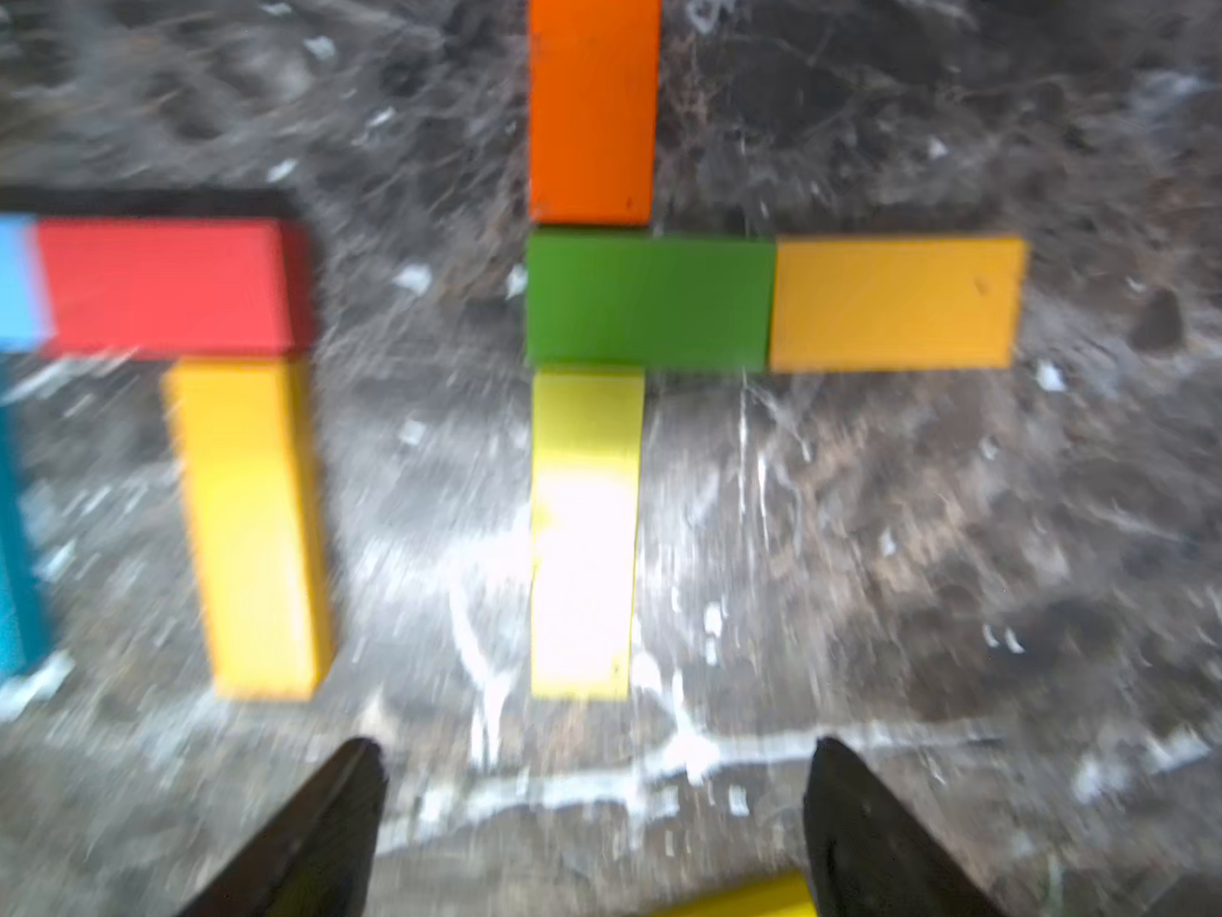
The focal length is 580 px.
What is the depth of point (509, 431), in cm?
16.6
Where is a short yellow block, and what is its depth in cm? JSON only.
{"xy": [589, 404], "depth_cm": 15.0}
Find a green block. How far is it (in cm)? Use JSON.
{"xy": [639, 301], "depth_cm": 14.3}
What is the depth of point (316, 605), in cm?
16.8
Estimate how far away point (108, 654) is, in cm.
18.4
